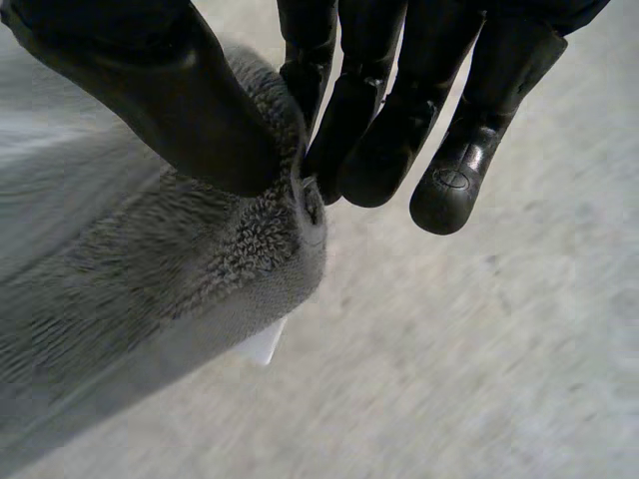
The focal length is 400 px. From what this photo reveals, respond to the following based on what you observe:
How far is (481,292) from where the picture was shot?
0.628 metres

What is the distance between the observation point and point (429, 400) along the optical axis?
58.5 cm

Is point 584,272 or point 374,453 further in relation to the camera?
point 584,272

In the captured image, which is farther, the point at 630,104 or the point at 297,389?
the point at 630,104

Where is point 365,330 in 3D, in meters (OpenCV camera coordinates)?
(0.074, 0.141, 0.588)

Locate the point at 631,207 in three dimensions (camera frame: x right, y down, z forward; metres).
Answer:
(0.564, -0.052, 0.696)

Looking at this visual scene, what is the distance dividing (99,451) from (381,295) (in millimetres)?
432

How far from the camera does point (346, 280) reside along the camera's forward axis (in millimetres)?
597

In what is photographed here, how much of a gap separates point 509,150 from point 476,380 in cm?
39.0

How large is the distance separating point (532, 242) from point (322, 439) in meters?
0.460

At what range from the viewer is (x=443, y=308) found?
2.012 ft

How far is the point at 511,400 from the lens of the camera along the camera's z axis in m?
0.605

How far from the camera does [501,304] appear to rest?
24.78 inches

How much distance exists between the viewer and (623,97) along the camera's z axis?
0.729 metres

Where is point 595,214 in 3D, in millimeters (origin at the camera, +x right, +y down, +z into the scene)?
(490, -39, 682)

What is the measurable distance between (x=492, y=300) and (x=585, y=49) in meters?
0.517

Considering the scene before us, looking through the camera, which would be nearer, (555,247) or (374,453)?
(374,453)

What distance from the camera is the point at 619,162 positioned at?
706 millimetres

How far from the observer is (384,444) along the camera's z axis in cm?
56.2

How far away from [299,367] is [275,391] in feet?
0.151

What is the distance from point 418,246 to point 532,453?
360 millimetres
